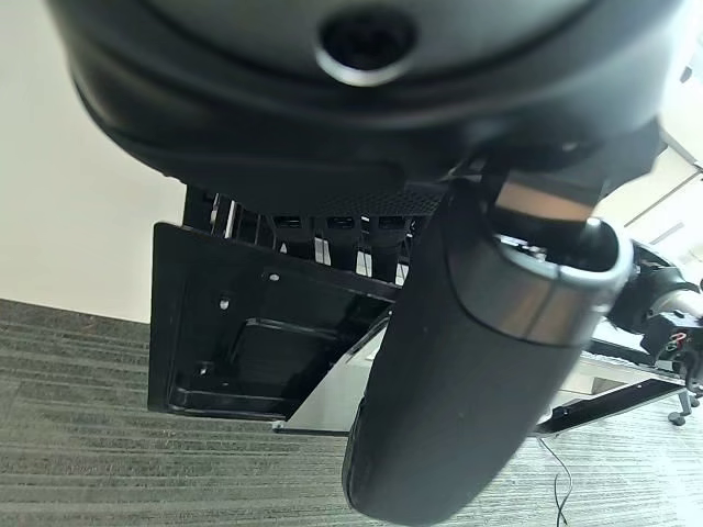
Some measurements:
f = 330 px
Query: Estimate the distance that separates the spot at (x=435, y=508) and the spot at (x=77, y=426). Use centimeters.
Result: 73.2
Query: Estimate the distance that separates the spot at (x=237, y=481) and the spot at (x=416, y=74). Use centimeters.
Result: 76.4
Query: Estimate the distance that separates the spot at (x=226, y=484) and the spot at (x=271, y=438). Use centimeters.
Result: 11.2
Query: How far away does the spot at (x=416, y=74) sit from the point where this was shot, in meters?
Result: 0.049
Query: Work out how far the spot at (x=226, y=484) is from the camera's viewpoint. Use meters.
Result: 0.622
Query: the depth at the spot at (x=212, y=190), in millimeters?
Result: 67
